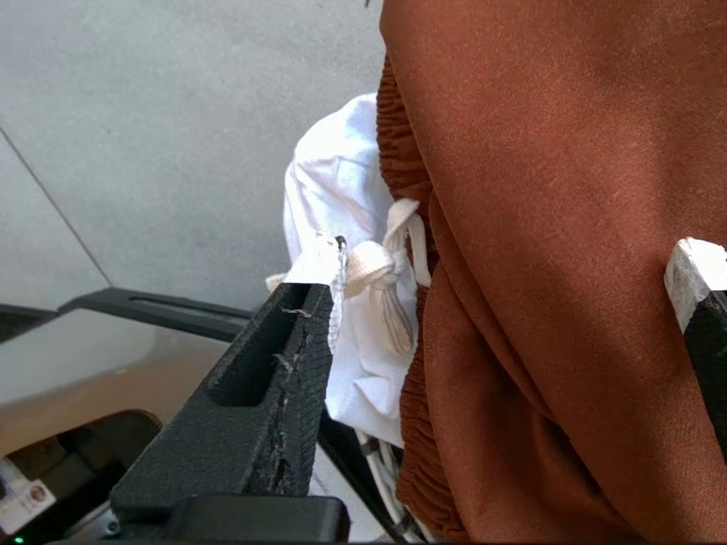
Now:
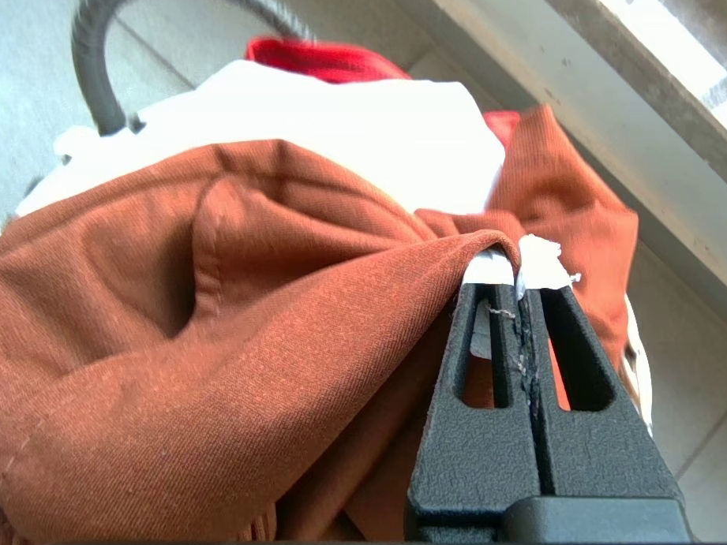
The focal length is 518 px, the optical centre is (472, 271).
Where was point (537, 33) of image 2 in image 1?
out of view
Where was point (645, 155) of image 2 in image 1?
out of view
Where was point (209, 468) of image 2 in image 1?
moved
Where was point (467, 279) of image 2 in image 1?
moved
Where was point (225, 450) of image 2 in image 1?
moved
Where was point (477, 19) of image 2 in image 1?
out of view
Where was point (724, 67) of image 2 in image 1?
out of view
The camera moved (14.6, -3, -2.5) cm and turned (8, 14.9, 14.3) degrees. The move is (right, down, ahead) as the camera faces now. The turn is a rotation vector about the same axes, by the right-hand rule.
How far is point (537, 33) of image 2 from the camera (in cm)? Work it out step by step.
Match in image 1: out of view, so can't triangulate
Depth by eye ≈ 46.8 cm
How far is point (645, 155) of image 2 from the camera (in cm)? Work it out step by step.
Match in image 1: out of view, so can't triangulate
Depth by eye ≈ 50.2 cm
